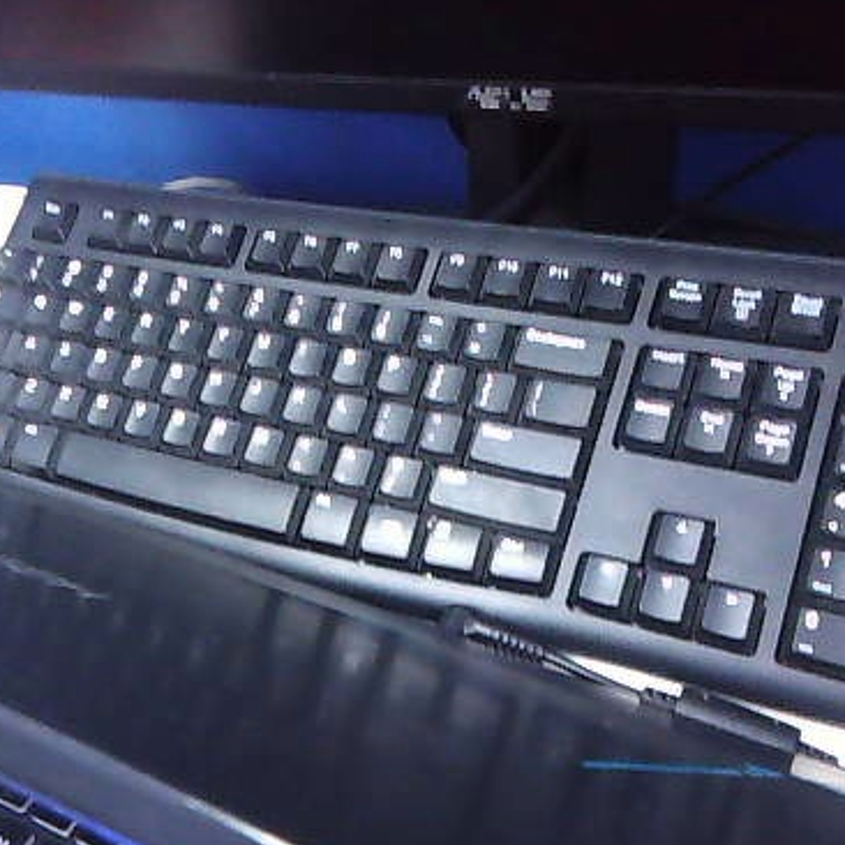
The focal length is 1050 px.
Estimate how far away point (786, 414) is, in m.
0.335
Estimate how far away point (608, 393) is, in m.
0.359
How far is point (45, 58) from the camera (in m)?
0.390
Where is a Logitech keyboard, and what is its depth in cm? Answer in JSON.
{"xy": [774, 479], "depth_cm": 33.1}
